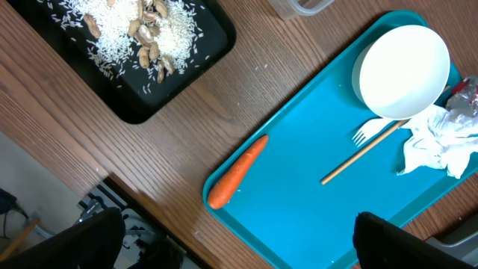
Q: How far must the jaws travel forward to reach the level of the black tray @ x=135, y=104?
A: 0.256 meters
Q: What distance is the carrot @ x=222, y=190 from the robot's fingertips?
A: 0.270 meters
Q: Which direction and how far sideways to align the fingertips with the black tray @ x=135, y=104?
A: Left: 0.148 meters
